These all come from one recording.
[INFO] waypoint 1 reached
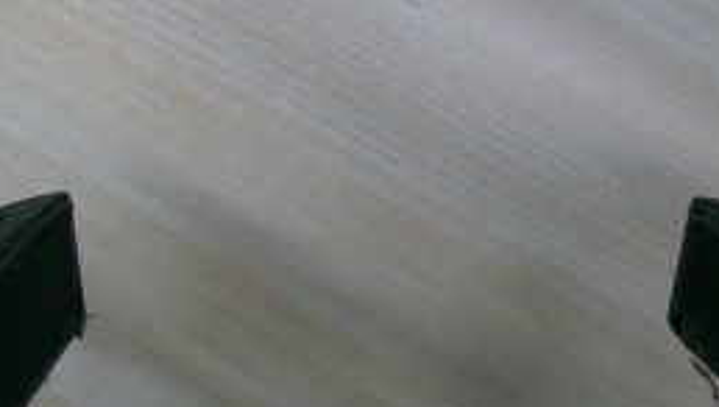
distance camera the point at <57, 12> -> 11.5 centimeters.
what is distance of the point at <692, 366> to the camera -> 12.1 centimeters.
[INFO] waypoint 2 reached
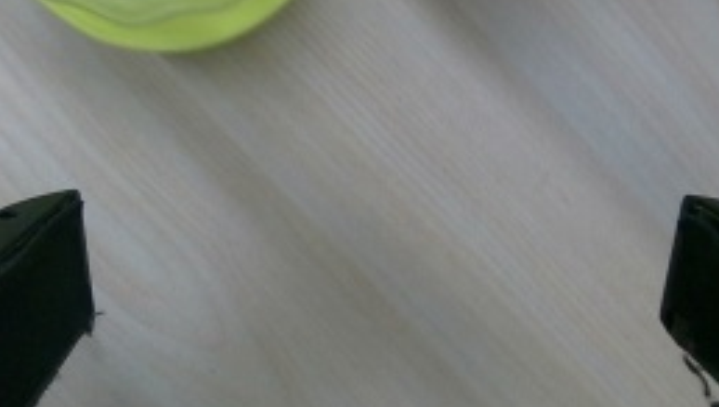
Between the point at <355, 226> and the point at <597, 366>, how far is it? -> 9.0 centimeters.
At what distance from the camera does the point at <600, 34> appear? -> 19.6 centimeters.
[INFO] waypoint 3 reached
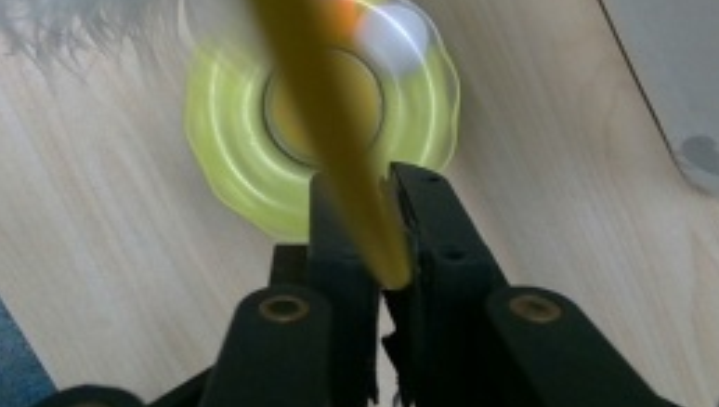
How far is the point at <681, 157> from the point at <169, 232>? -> 20.6 centimeters.
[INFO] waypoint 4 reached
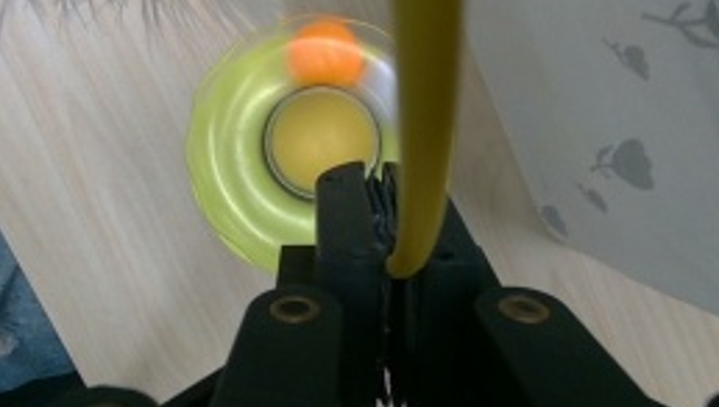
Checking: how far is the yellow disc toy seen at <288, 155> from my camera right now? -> 17.7 centimeters.
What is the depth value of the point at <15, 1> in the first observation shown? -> 11.5 centimeters.
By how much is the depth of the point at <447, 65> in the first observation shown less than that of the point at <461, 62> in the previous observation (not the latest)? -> 12.0 centimeters.
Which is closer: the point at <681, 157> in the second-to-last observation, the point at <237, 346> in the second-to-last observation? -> The point at <237, 346> in the second-to-last observation.
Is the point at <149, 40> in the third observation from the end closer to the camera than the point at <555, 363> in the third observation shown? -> No.
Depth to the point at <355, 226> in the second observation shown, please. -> 18.9 centimeters.
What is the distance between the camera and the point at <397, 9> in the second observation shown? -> 18.8 centimeters.
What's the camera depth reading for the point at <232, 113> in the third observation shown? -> 17.8 centimeters.
